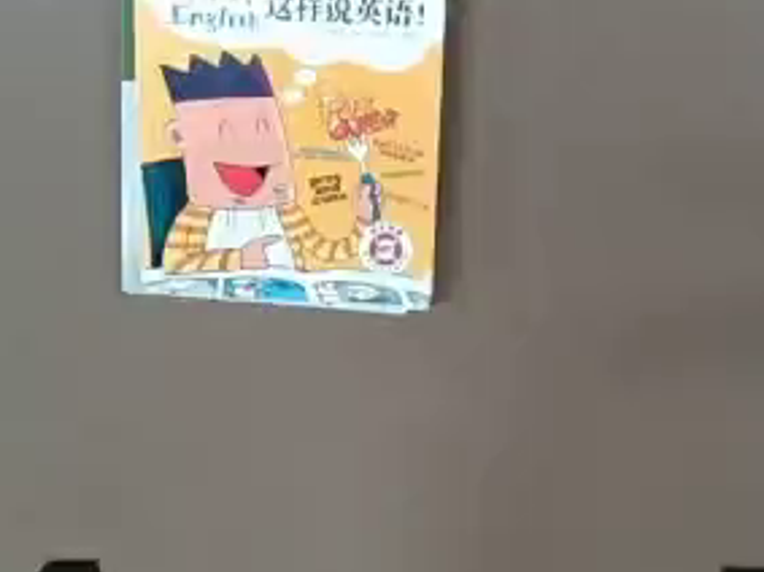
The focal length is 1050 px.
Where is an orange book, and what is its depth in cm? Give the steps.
Pixel: (284, 95)
Endpoints: (123, 90), (442, 105)
Size in pixels = sqrt((442 - 123)^2 + (105 - 90)^2) = 319 px
Real size ≈ 18.3 cm
Distance = focal length * real size / size in pixels = 1050 * 18.3 / 319 = 60.2 cm
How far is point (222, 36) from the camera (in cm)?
59.1
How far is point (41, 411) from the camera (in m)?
0.672
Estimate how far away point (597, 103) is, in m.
0.619
